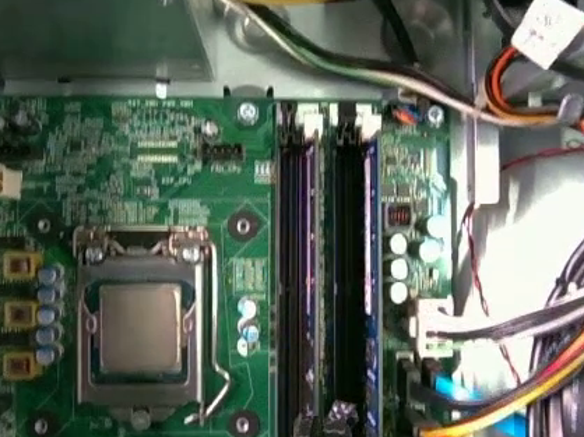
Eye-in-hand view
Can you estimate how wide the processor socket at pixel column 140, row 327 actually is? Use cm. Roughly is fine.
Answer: Close to 3 cm.
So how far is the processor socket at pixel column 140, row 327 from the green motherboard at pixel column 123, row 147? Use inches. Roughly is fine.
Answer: approx 3 in
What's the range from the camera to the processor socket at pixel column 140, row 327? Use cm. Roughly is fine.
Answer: That's 20 cm.
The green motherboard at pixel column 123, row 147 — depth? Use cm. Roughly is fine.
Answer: About 21 cm from the camera.
